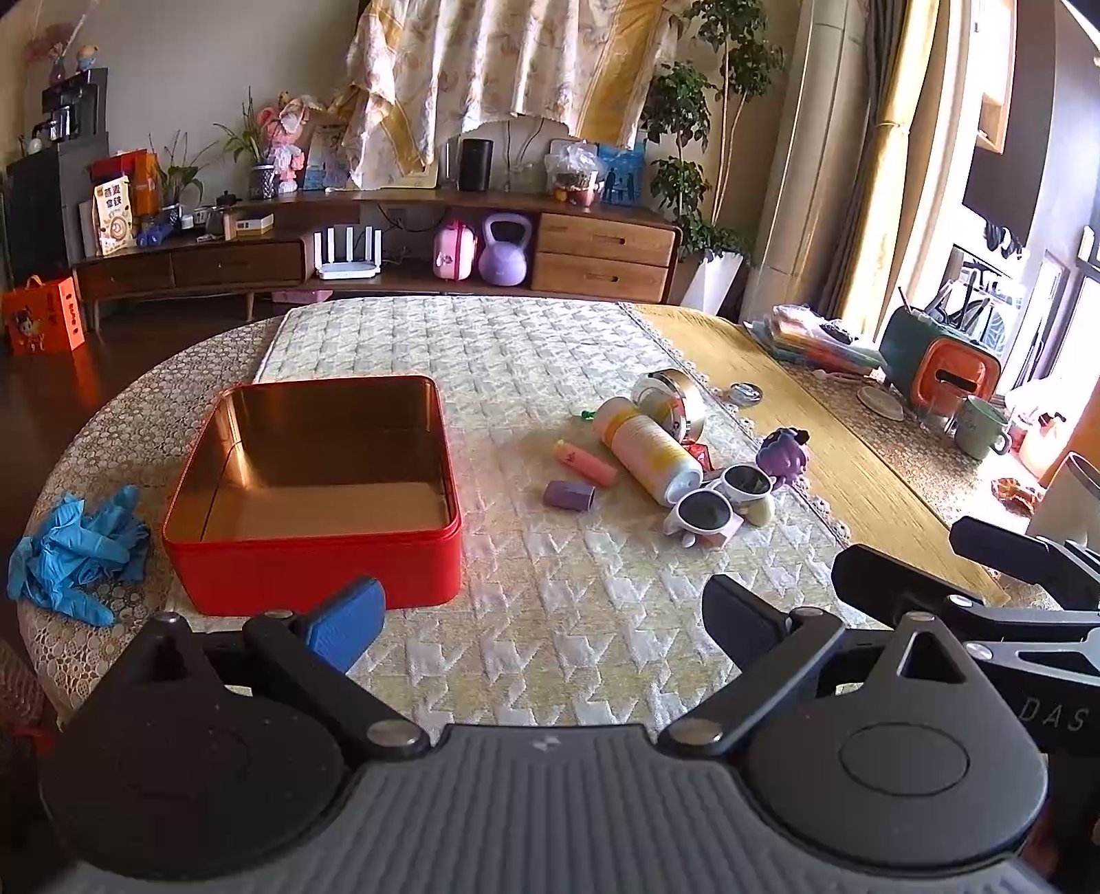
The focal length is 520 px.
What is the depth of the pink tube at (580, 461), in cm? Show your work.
Actual span ~ 6.1 cm
Opposite edges: (554, 445), (614, 482)
Span in pixels = sqrt((614 - 554)**2 + (482 - 445)**2) = 70 px
Depth = focal length * actual span / span in pixels = 520 * 6.1 / 70 = 45.3 cm
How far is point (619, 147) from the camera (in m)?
1.647
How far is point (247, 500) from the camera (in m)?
0.346
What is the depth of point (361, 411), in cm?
40.9
